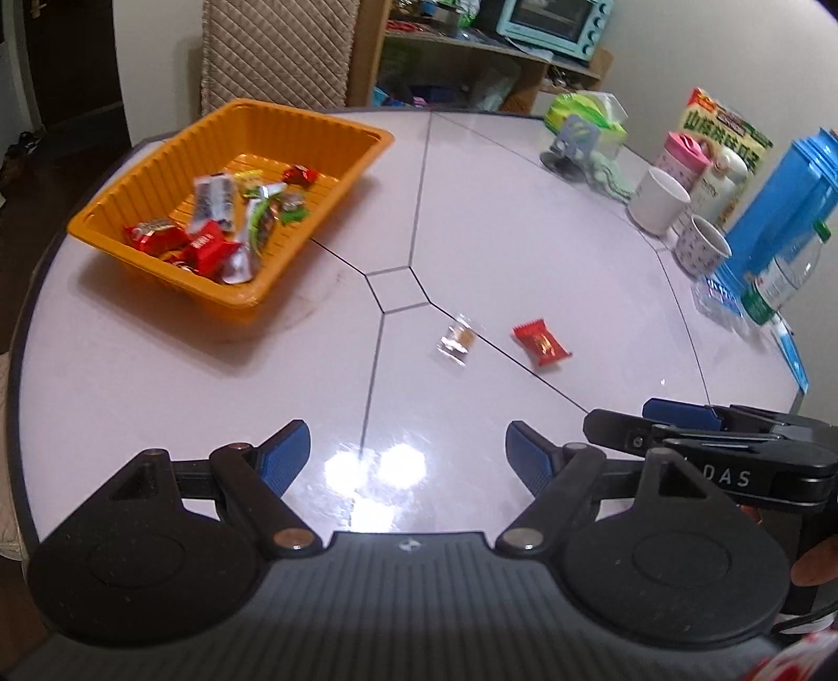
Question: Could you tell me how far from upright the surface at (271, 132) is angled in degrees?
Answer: 15

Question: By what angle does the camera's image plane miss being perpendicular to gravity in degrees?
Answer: 36

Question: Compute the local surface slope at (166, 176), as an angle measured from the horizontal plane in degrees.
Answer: 75

